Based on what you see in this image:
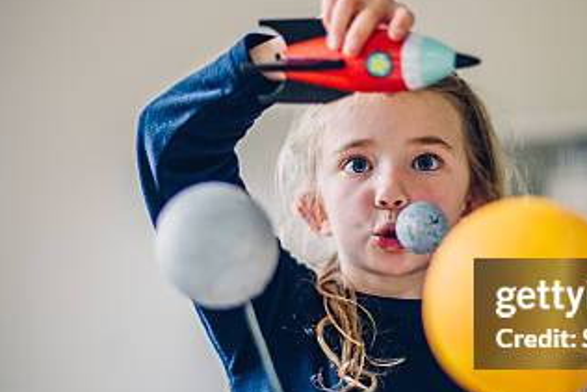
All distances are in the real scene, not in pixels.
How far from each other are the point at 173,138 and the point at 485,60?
1192 mm

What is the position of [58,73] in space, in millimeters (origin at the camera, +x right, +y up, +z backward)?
(-359, 188, -1628)

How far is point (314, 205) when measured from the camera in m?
0.83

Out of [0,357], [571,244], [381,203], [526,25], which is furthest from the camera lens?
[526,25]

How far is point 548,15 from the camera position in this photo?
1.86 metres

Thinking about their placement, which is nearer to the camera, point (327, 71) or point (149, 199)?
point (327, 71)

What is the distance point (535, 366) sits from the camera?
58 centimetres

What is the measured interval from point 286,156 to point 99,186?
779 millimetres

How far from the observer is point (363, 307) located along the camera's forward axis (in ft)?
2.50

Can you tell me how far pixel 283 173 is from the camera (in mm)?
919

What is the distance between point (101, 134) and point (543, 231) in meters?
1.15

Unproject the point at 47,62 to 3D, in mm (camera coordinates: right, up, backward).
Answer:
(-372, 203, -1613)

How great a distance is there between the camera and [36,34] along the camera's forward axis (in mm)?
1558

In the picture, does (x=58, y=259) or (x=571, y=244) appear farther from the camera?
(x=58, y=259)

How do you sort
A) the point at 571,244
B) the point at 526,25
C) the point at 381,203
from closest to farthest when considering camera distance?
the point at 571,244 < the point at 381,203 < the point at 526,25

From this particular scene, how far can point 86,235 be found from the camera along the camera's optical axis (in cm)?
163

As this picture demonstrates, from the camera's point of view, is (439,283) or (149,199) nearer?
(439,283)

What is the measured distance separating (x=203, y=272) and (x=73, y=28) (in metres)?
1.08

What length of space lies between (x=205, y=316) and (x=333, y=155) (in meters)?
0.15

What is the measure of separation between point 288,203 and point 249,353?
0.62ft

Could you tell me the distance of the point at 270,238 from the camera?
24.4 inches

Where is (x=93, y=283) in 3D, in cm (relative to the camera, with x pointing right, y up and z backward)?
(-31, -14, -164)

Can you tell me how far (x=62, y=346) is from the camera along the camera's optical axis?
5.26 feet
